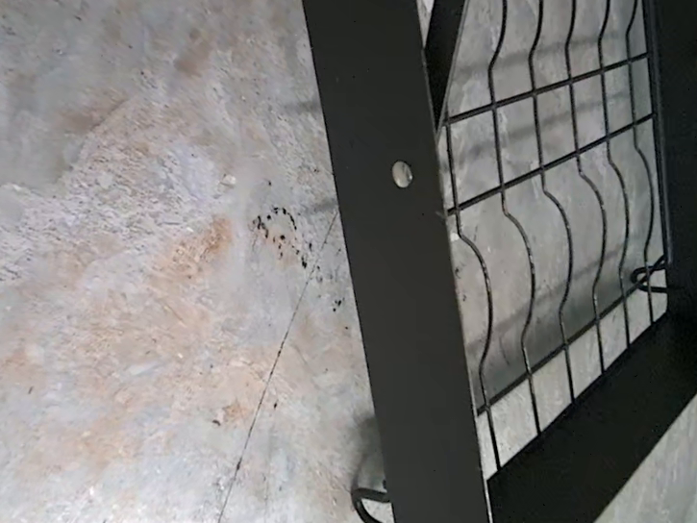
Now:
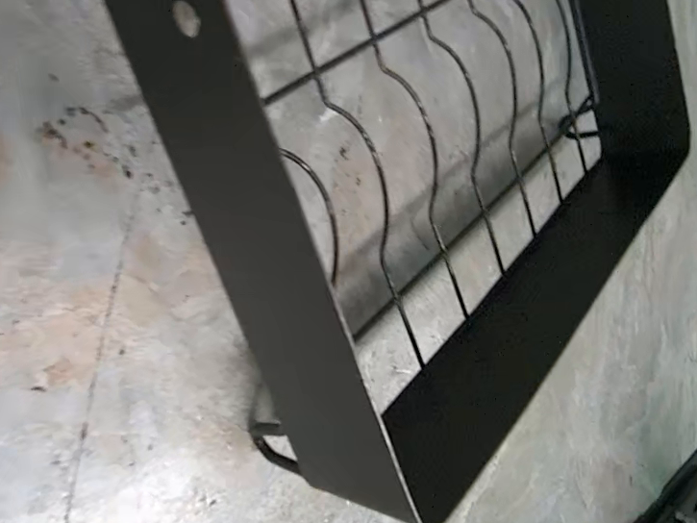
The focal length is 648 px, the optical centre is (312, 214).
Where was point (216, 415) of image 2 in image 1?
[330, 473]
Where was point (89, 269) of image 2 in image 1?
[265, 334]
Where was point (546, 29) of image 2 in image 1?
[634, 190]
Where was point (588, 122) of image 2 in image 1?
[659, 279]
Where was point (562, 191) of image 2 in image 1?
[630, 337]
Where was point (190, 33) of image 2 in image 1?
[403, 184]
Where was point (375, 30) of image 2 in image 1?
[504, 179]
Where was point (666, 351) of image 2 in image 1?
out of view
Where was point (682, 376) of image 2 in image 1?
out of view
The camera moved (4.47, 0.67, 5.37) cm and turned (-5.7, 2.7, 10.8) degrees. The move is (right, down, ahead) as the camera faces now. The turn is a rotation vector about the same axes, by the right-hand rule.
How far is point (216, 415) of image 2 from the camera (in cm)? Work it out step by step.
Match in image 1: (330, 473)
Lens distortion: small, but non-square pixels can throw off triangulation
Depth by eye ≈ 22.7 cm
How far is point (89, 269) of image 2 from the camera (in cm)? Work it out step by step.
Match in image 1: (265, 334)
Lens distortion: small, but non-square pixels can throw off triangulation
Depth by eye ≈ 19.8 cm
